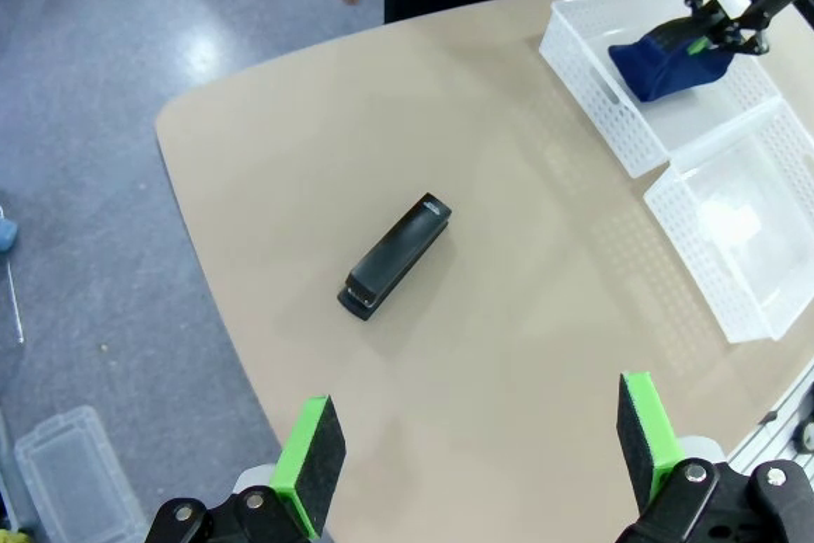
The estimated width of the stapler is 3.3 cm.
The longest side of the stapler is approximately 12.0 cm.
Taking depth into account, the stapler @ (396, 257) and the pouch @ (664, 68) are 36.5 cm apart.
